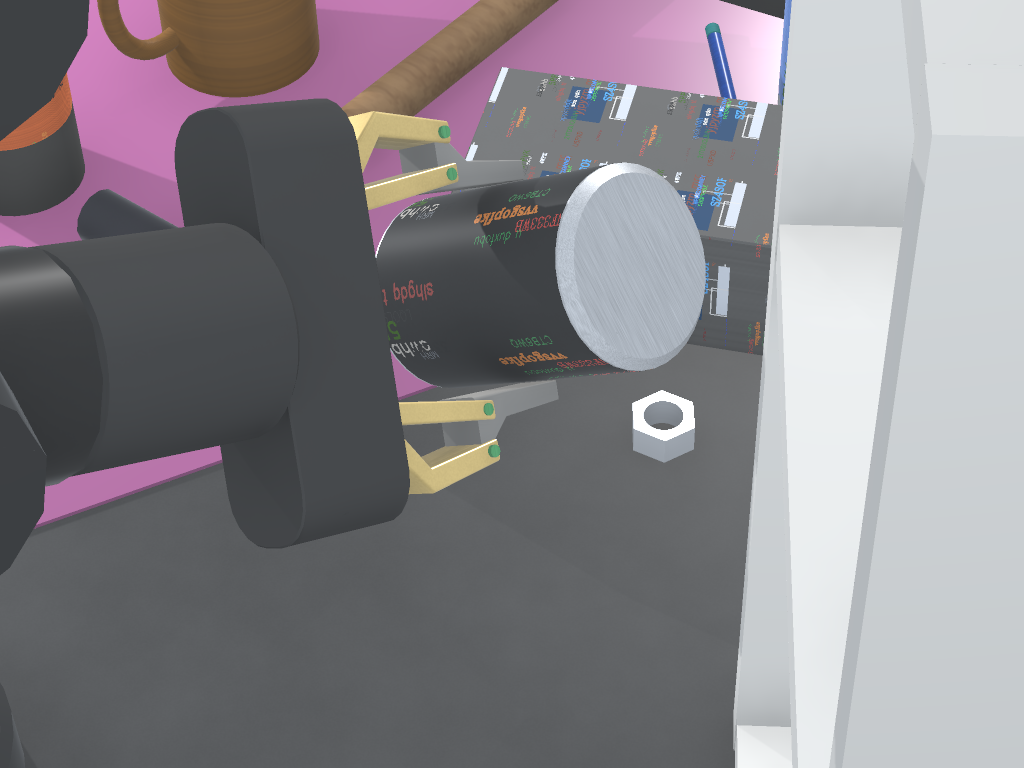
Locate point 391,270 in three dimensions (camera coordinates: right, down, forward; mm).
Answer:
(-45, -42, 861)

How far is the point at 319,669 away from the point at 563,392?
0.177m

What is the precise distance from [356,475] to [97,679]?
19.2 centimetres

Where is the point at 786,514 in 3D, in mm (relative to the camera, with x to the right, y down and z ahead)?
(73, 35, 614)

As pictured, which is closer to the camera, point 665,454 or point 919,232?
point 919,232

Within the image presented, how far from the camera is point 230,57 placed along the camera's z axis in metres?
1.128

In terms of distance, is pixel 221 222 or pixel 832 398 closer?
pixel 832 398

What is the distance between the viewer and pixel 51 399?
0.676 meters

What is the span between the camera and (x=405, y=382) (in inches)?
39.62

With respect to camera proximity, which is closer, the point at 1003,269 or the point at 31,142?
the point at 1003,269

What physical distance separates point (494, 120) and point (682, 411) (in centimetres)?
16.0

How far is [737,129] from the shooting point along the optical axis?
1.020 metres

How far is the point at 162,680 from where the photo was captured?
0.899 meters

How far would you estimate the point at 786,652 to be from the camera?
2.711 ft

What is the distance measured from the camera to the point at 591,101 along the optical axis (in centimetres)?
103.5

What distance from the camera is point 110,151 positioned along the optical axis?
111.9cm

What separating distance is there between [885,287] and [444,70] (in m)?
0.502
